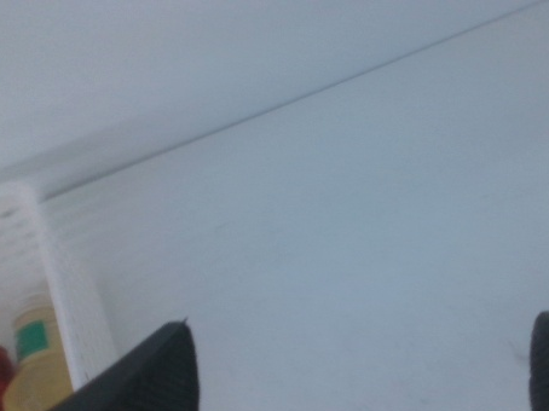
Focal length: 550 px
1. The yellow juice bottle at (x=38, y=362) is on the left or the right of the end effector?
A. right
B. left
B.
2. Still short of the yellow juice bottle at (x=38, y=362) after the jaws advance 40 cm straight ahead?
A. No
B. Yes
A.
